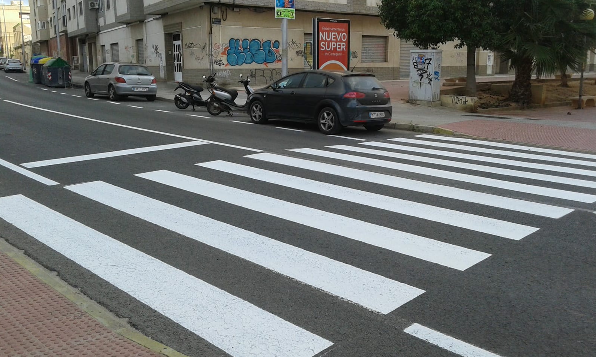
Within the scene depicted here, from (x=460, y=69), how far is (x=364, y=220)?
122 ft

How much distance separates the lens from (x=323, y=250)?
5027mm

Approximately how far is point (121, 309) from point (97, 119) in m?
12.2

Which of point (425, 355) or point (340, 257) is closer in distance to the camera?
point (425, 355)

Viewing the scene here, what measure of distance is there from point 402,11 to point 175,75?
56.4 feet

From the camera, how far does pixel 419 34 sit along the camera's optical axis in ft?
62.4

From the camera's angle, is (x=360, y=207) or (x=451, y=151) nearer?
(x=360, y=207)

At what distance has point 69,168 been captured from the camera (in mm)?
8567

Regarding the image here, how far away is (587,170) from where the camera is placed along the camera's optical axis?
9135 mm

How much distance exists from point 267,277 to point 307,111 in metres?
9.27

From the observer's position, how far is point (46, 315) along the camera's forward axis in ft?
11.9

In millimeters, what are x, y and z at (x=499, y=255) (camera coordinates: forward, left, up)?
(4920, -1898, -727)

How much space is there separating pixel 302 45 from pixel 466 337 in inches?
1141

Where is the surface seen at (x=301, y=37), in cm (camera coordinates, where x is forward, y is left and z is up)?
(3095, -18, 834)

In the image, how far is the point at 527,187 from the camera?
7.63 meters

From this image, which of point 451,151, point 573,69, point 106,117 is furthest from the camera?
point 573,69

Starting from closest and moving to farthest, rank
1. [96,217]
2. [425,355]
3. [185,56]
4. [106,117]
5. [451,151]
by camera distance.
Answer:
[425,355], [96,217], [451,151], [106,117], [185,56]

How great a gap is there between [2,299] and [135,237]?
163 centimetres

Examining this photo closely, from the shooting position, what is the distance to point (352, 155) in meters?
10.0

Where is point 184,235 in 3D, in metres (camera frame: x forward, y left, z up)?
(5.43, 1.18, -0.60)

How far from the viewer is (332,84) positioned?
12865 millimetres

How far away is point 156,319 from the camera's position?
147 inches

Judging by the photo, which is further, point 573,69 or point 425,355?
point 573,69
